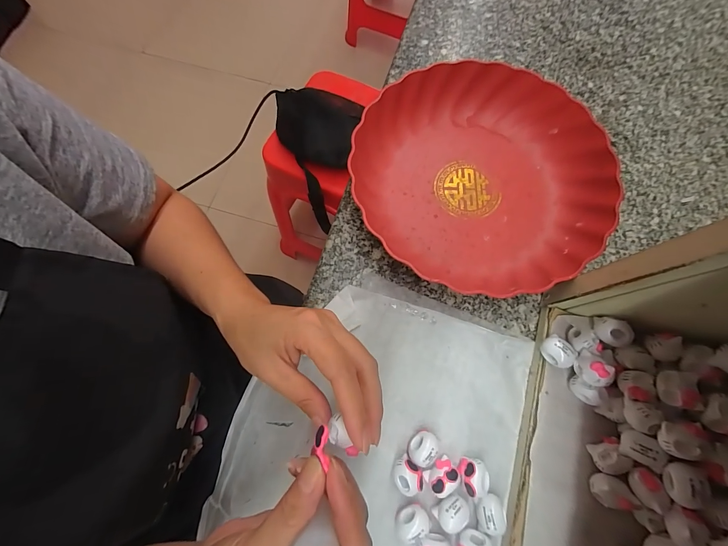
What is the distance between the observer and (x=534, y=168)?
334mm

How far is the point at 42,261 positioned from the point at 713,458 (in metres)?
0.422

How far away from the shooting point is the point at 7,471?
0.154m

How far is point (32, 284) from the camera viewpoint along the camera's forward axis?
0.159 m

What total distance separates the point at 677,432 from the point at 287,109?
71.8 cm

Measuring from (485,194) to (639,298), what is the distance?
6.54 inches

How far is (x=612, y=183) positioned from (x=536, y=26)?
26.9 centimetres

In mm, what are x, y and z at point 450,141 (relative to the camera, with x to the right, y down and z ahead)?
(97, -147, 344)

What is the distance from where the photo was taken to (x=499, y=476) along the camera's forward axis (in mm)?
250

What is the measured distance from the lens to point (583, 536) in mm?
228

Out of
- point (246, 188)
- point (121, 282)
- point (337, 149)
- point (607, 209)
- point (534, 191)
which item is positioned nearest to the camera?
point (121, 282)

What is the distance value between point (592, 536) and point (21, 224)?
41.8cm

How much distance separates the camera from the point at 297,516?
0.494ft

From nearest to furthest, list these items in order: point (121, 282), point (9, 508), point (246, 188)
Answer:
point (9, 508), point (121, 282), point (246, 188)

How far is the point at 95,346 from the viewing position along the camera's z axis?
0.185 meters

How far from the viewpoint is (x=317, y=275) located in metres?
0.300

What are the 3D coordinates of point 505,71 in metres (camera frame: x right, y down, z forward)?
(0.148, -0.211, 0.320)

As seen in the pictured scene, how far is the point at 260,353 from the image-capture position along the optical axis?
0.191 m

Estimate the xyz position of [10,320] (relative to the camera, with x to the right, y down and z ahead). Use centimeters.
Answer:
(-17.0, 2.3, 14.7)

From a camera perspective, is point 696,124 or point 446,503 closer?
point 446,503

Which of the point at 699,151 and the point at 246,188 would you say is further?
the point at 246,188

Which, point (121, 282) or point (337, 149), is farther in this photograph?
point (337, 149)

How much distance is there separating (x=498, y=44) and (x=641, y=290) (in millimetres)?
366
